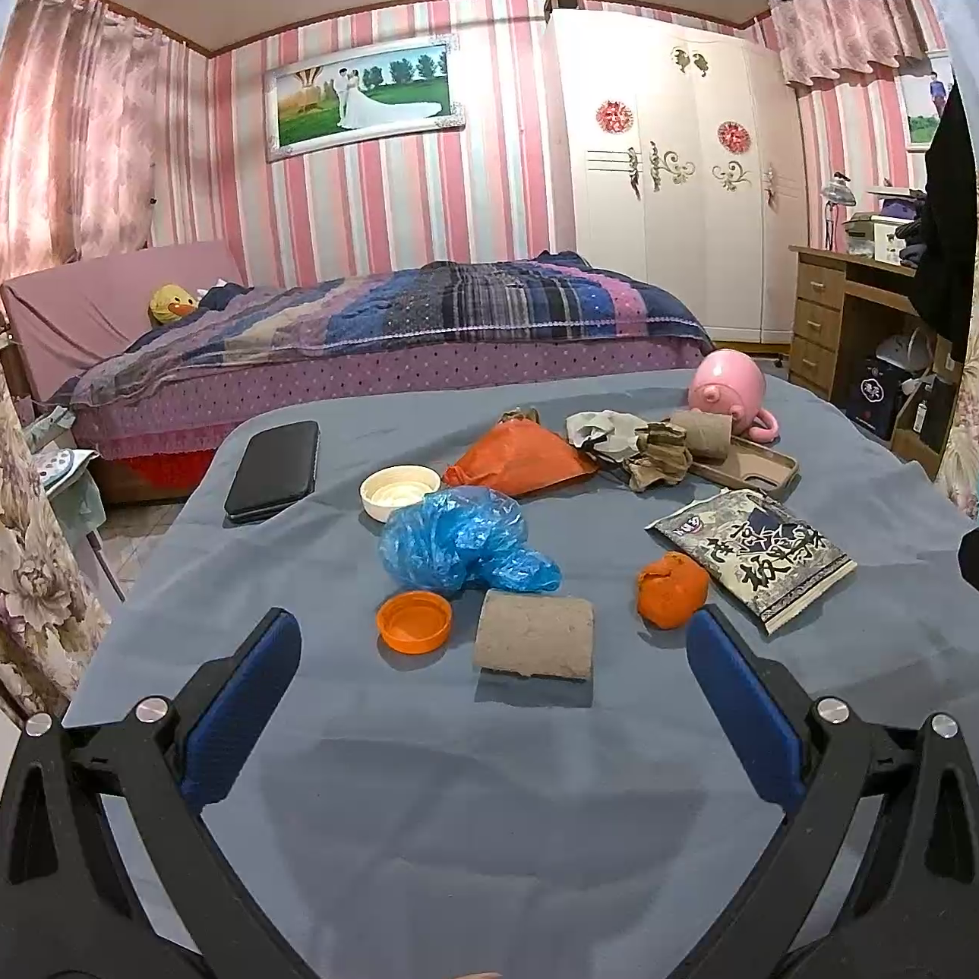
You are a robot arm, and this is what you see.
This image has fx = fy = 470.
<question>In pixel coordinates where y counts downward from the top row, which of the orange cap at (416, 620) or the black phone has the larger y value?
[1] the orange cap [2] the black phone</question>
<answer>1</answer>
<question>Turning the camera which way, left or right, would fail to move the black phone toward the centre of the frame?
[1] right [2] left</question>
<answer>1</answer>
<question>If objects in the photo were listed from top to bottom, which of the orange cap at (416, 620) or the black phone would come earlier?
[1] the black phone [2] the orange cap</question>
<answer>1</answer>
<question>Should the camera swing left or right to bring the black phone toward the centre of the view?
[1] right [2] left</question>
<answer>2</answer>
